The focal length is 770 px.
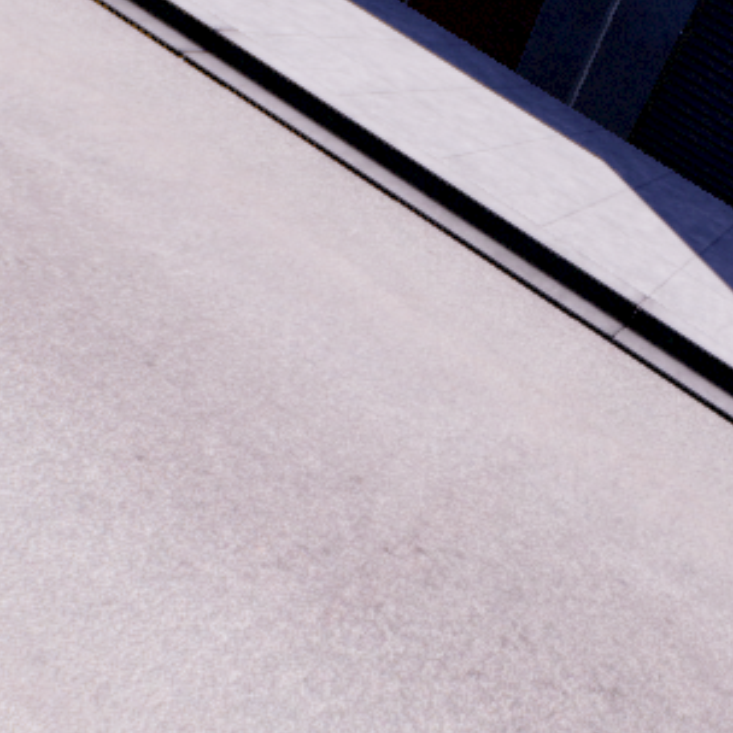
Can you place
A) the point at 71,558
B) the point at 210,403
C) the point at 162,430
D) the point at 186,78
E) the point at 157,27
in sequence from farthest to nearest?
the point at 157,27 → the point at 186,78 → the point at 210,403 → the point at 162,430 → the point at 71,558

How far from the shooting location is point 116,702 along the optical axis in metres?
2.95

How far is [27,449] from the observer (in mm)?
3850

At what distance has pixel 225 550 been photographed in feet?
12.0

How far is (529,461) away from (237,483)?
188 cm

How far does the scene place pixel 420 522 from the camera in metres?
4.15

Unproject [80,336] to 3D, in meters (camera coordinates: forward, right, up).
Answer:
(4.61, -1.47, 0.12)

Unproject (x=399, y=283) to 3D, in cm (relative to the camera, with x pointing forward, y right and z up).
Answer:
(625, 30, 62)

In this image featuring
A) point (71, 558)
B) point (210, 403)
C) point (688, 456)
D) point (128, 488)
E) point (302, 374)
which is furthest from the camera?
point (688, 456)

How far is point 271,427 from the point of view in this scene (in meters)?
4.43

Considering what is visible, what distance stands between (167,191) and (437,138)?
3338 mm

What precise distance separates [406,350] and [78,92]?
353cm

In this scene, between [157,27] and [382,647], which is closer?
[382,647]

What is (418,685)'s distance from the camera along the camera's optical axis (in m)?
3.30

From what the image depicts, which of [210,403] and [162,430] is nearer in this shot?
[162,430]

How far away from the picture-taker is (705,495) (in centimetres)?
518

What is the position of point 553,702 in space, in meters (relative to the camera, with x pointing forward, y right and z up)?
(3.40, 0.88, -1.60)

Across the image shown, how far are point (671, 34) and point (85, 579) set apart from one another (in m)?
10.9

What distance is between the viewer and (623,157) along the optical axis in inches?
423

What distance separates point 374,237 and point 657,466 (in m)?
3.03

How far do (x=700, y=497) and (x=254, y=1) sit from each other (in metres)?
7.84

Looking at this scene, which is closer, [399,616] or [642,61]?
[399,616]

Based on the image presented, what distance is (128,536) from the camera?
3.59 m
